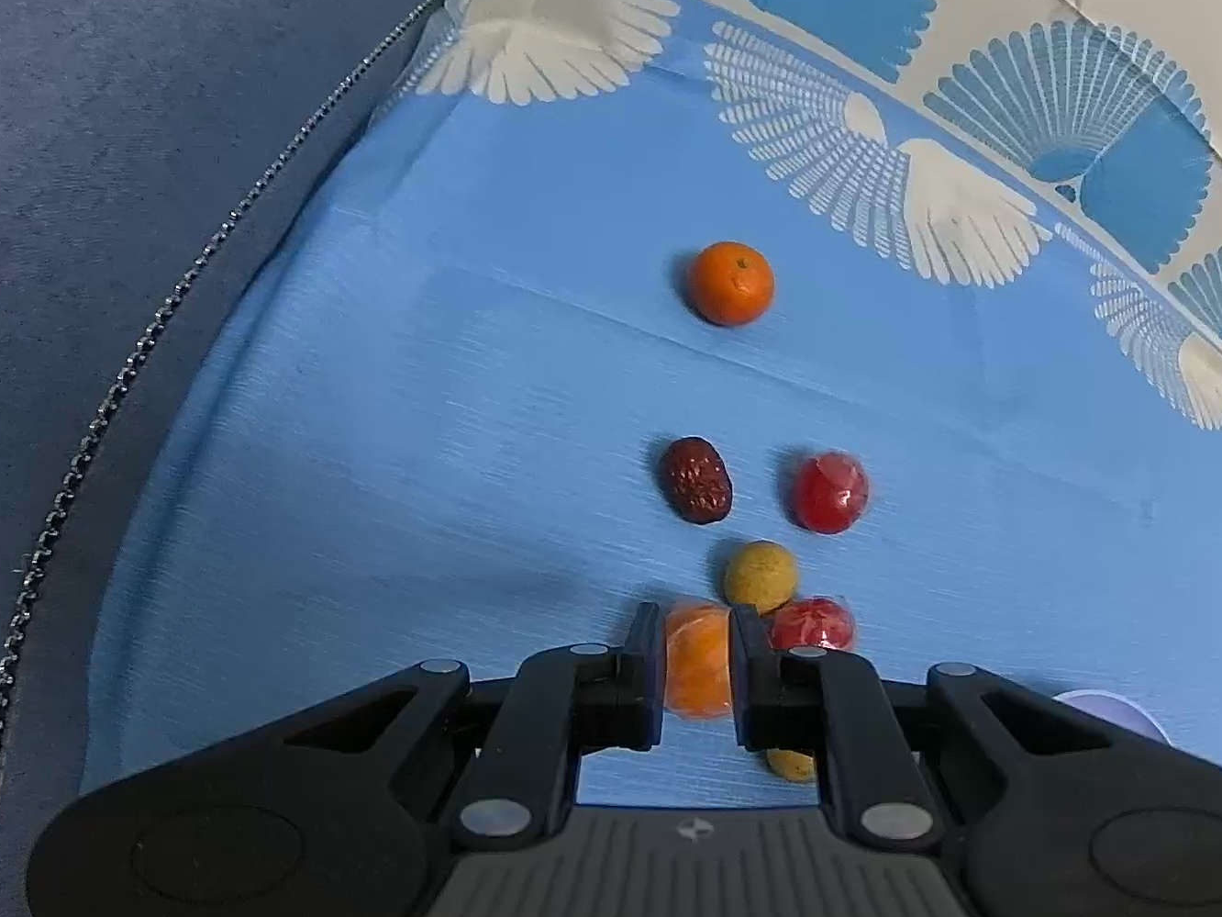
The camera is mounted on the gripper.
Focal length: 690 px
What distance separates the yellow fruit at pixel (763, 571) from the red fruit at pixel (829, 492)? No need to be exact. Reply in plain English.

My estimate is 5 cm.

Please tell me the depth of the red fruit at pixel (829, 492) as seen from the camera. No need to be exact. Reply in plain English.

The red fruit at pixel (829, 492) sits about 27 cm away.

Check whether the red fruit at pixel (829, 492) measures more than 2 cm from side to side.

yes

